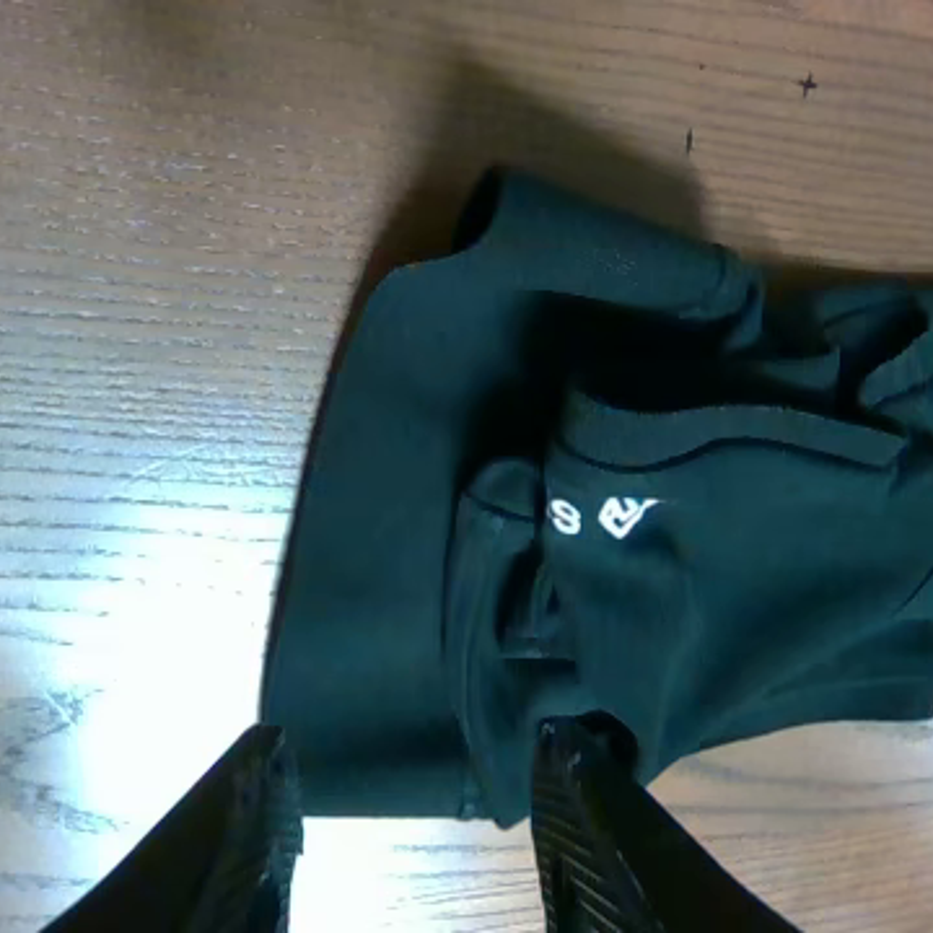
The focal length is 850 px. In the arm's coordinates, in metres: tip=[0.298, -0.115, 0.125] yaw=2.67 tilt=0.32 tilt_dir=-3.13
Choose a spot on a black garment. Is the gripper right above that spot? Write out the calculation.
Black garment: at (706, 514)
Where the gripper would land: (265, 443)
Error right in the image ~ 0.106 m
Error up in the image ~ -0.014 m
Image right, in the arm's axes = (cos(yaw), sin(yaw)) = (cos(2.67), sin(2.67)) = (-0.891, 0.454)
Image up, in the arm's axes = (-sin(yaw), cos(yaw)) = (-0.454, -0.891)
Move = error right * image right + error up * image up = 0.106 * (-0.891, 0.454) + (-0.014) * (-0.454, -0.891) = (-0.088, 0.061) m
New position = tip + move = (0.298, -0.115) + (-0.088, 0.061) = (0.210, -0.054) m
Distance to move = sqrt((-0.088)**2 + 0.061**2) = 0.107 m
Lined up (within 0.02 m)? 0.107 >= 0.02, so no
